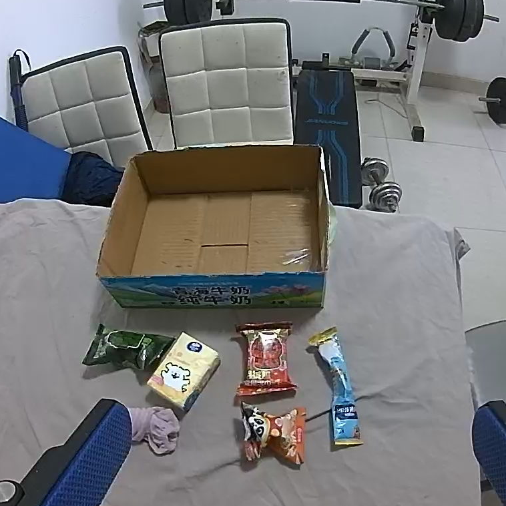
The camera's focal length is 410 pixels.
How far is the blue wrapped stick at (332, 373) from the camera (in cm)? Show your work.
Actual span ≈ 16.5 cm
Endpoints: (322, 331), (350, 445)
Span in pixels = sqrt((350 - 322)^2 + (445 - 331)^2) = 117 px
Distance from the camera = focal length * actual span / span in pixels = 410 * 16.5 / 117 = 57.8 cm
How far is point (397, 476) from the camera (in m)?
0.491
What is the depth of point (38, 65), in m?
1.022
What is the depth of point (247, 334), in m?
0.576
